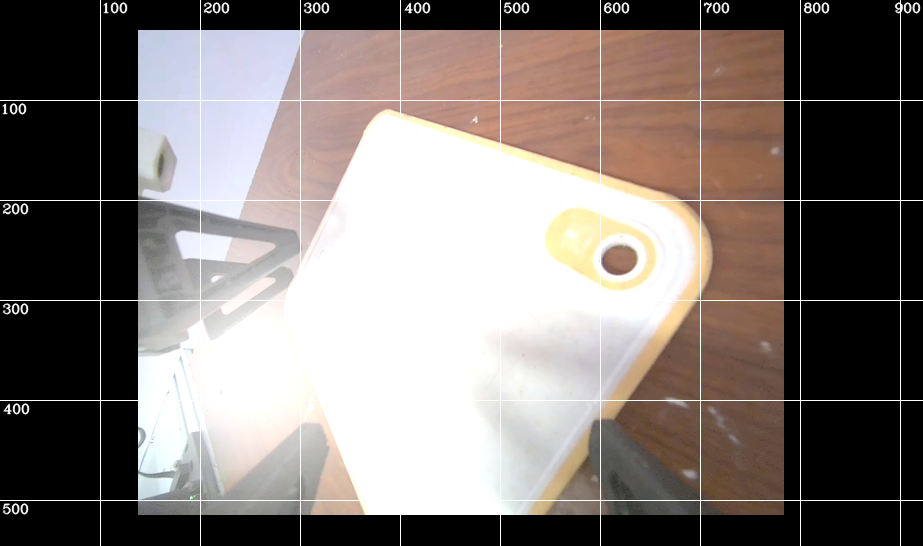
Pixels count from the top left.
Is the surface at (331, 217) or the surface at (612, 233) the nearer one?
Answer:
surface at (612, 233)
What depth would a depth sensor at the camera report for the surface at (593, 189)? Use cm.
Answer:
12.3
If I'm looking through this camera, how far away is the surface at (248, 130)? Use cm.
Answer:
47.1
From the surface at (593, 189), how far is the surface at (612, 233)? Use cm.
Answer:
2.1
